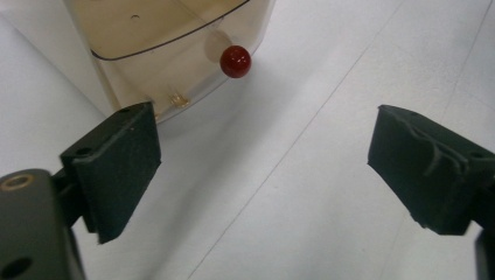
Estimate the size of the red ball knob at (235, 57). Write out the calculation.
Actual size ≈ 1.6 cm
Edge pixels: (235, 46), (235, 77)
Size in pixels = 77 - 46 = 31 px
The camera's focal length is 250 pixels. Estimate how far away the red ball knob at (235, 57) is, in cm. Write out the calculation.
Distance from the camera = focal length * actual size / size in pixels = 250 * 1.6 / 31 = 12.9 cm
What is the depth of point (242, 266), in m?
0.14
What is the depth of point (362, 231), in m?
0.17
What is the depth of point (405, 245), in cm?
16.6
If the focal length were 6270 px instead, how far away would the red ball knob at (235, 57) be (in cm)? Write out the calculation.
Distance from the camera = focal length * actual size / size in pixels = 6270 * 1.6 / 31 = 323.6 cm
